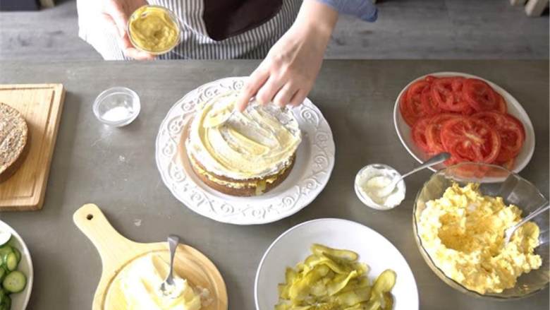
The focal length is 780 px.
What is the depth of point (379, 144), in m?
1.34
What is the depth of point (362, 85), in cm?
141.1
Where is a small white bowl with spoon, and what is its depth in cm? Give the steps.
Pixel: (387, 183)
Edge pixels: (357, 195), (450, 156)
Span in the image = sqrt((450 - 357)**2 + (195 - 156)**2) = 101 px
Actual span ~ 16.7 cm
Depth = focal length * actual span / span in the image = 780 * 16.7 / 101 = 129.0 cm
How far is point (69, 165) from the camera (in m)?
1.30
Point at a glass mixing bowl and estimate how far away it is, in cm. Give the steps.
Pixel: (510, 195)
Edge pixels: (449, 167), (546, 285)
Span in the image = sqrt((546 - 449)**2 + (285 - 167)**2) = 153 px
Actual span ~ 24.7 cm
Depth = focal length * actual span / span in the image = 780 * 24.7 / 153 = 125.9 cm
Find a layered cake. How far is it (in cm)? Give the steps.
Pixel: (242, 145)
Edge pixels: (185, 141), (295, 150)
Span in the image = sqrt((295 - 185)**2 + (150 - 141)**2) = 110 px
Actual span ~ 17.8 cm
Depth = focal length * actual span / span in the image = 780 * 17.8 / 110 = 126.2 cm
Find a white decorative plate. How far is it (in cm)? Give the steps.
Pixel: (245, 207)
Edge pixels: (155, 155), (330, 174)
Span in the image = sqrt((330 - 155)**2 + (174 - 155)**2) = 176 px
Actual span ~ 29.0 cm
Depth = focal length * actual span / span in the image = 780 * 29.0 / 176 = 128.5 cm
